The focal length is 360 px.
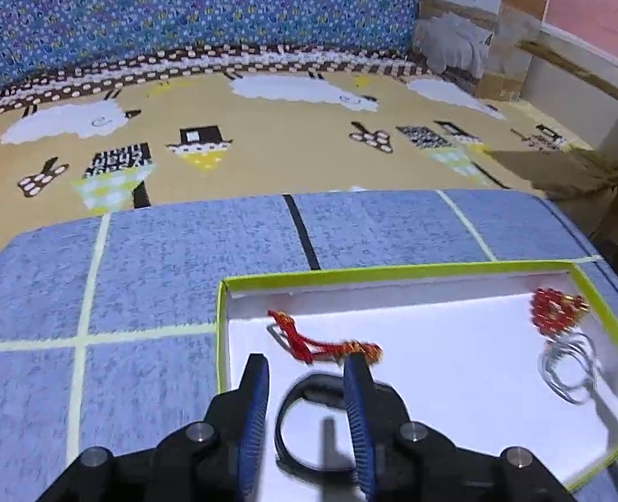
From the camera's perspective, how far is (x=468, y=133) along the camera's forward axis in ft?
2.397

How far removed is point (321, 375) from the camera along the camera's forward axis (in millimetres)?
163

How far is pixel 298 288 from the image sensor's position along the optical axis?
0.200 m

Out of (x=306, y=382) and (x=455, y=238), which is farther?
(x=455, y=238)

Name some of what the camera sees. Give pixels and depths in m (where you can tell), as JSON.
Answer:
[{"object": "red cord bracelet", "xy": [321, 346]}, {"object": "black band", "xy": [310, 389]}, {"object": "blue grid-patterned mat", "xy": [148, 297], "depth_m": 0.209}]

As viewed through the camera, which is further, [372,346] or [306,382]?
[372,346]

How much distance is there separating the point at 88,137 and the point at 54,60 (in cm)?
67.6

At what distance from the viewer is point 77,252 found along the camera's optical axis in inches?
9.07

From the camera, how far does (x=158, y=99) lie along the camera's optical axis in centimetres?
68.7

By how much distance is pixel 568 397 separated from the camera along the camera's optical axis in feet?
0.577

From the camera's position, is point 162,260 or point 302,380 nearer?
point 302,380

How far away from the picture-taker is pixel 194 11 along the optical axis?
36.50 inches

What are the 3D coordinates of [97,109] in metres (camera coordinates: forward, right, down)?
(0.636, -0.458, -0.317)

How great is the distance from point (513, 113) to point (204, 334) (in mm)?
1205

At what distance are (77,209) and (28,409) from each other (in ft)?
0.943

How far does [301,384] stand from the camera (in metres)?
0.160

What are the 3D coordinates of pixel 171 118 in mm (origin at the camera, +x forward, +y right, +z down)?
(602, -257, -252)

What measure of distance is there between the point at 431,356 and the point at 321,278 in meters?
0.082
